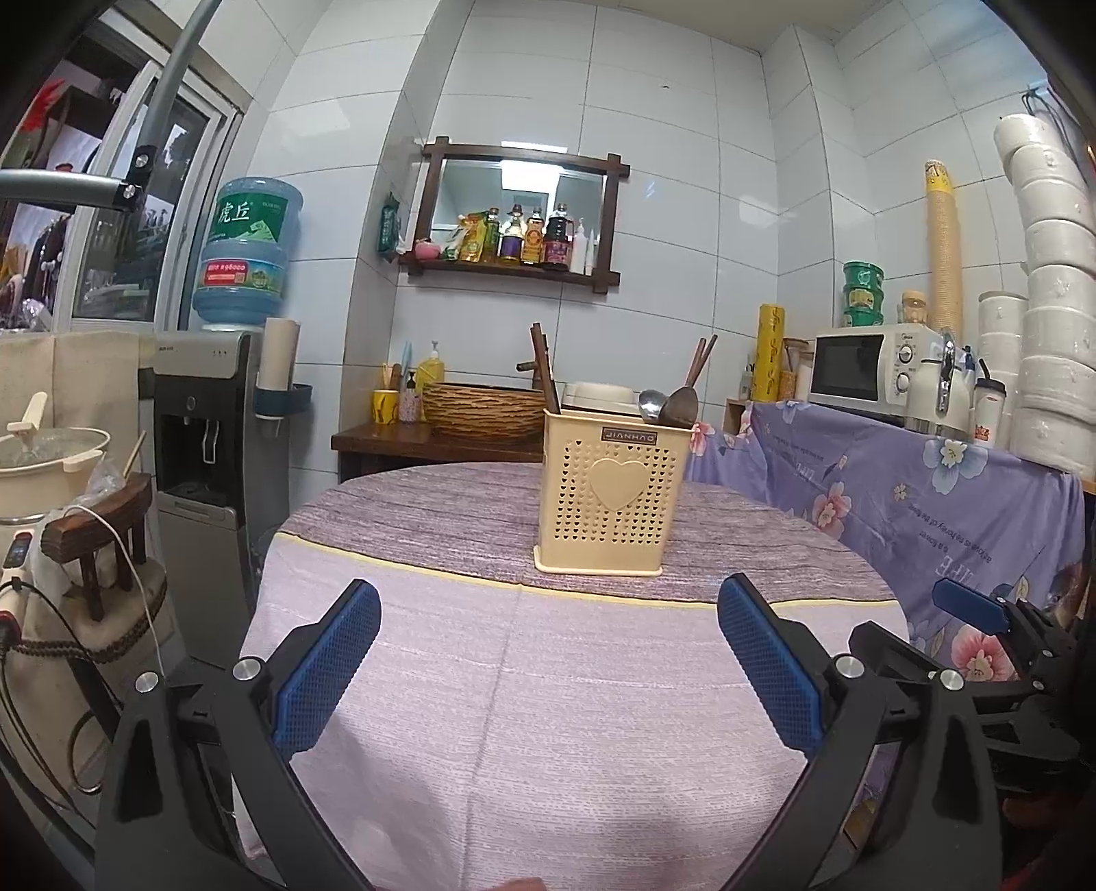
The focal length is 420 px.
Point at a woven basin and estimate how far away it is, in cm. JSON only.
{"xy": [458, 410], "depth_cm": 104.5}
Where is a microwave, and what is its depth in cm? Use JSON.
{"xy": [865, 369], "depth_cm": 89.4}
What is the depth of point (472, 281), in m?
1.372
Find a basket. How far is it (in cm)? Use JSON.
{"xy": [610, 478], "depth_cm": 38.5}
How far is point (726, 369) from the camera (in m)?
1.509
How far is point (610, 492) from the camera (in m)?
0.389
